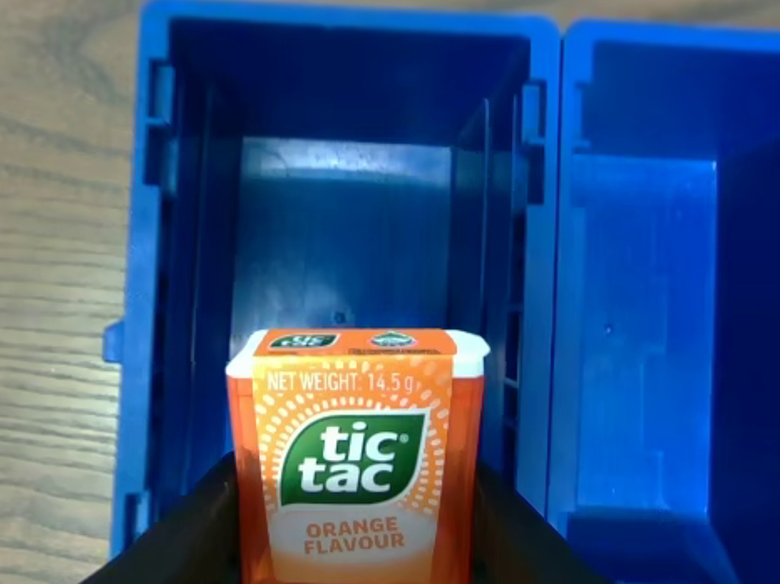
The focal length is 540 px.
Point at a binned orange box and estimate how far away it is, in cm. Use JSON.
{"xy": [354, 399], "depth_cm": 7.8}
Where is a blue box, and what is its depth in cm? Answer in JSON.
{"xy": [354, 201], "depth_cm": 20.1}
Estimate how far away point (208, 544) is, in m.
0.074
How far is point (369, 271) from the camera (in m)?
0.198
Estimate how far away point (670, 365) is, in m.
0.202
